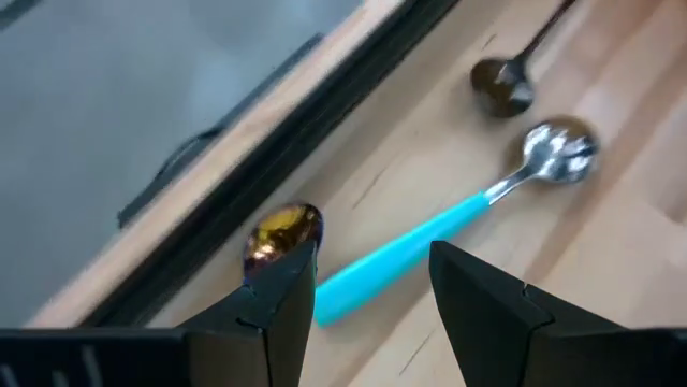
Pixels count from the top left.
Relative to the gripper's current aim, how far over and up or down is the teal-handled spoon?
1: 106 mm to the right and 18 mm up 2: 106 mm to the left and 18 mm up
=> 1
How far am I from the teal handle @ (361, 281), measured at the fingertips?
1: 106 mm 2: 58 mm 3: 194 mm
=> 2
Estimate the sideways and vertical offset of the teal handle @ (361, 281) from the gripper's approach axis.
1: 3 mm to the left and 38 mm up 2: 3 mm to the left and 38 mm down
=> 2
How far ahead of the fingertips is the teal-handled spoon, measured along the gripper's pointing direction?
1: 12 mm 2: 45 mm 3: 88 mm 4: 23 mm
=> 3
